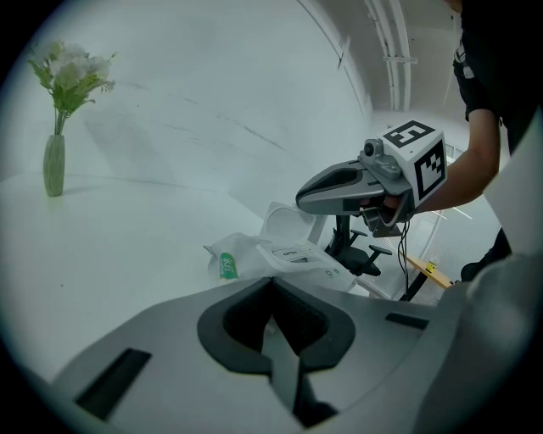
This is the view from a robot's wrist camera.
Operator: Determine whether the spot at x=326, y=155 or the spot at x=195, y=225 is closer to the camera.
Robot: The spot at x=195, y=225
Operator: Say whether the spot at x=209, y=175 sits closer to the lens than the spot at x=198, y=153 does. Return a boolean.
Robot: False
Operator: If I'm looking through this camera, how far away is the spot at x=383, y=145?
Robot: 12 centimetres
Operator: Could you estimate how far the spot at x=384, y=190 is from the camera?
Robot: 12 centimetres
